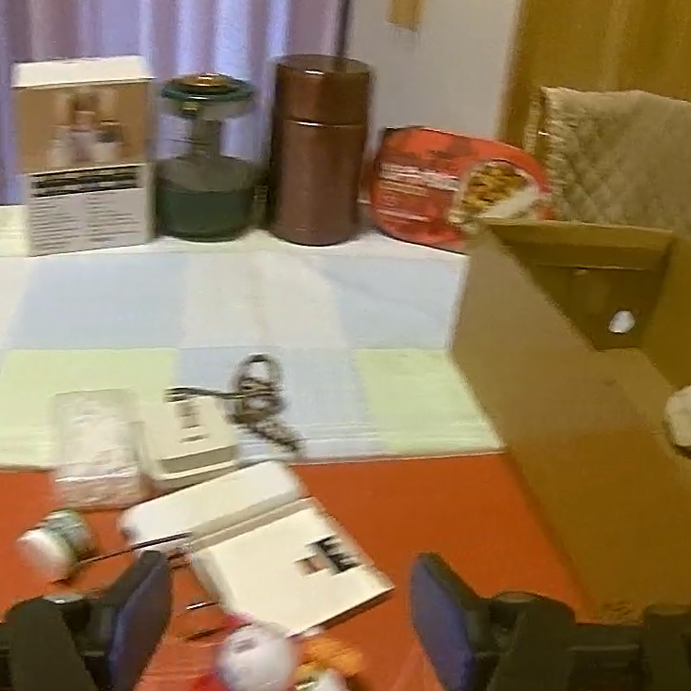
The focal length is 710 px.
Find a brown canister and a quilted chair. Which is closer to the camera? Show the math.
Brown canister: pixel (319, 151), depth ~ 68.6 cm
Quilted chair: pixel (656, 174), depth ~ 81.0 cm
Depths: 68.6 < 81.0
Closer: brown canister
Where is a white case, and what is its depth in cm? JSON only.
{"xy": [192, 440], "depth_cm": 44.5}
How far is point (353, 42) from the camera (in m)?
1.360
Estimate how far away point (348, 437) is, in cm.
49.9
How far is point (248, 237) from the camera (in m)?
0.739
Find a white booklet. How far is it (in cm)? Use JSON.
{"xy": [303, 574], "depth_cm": 39.9}
